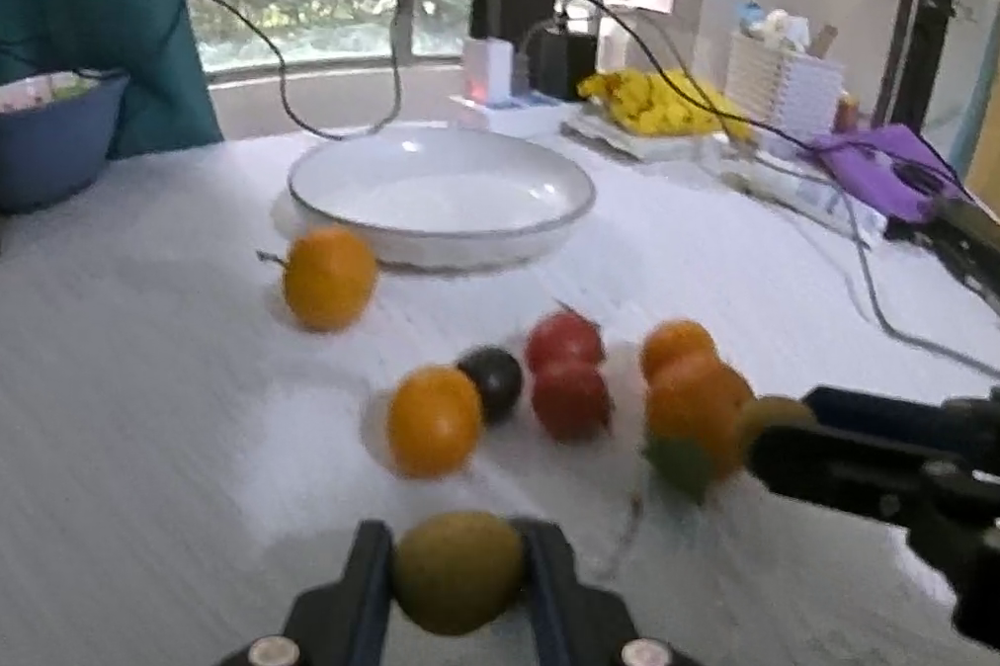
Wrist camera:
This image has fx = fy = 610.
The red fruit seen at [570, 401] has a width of 27 millimeters.
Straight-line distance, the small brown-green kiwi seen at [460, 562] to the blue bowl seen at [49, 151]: 398 millimeters.
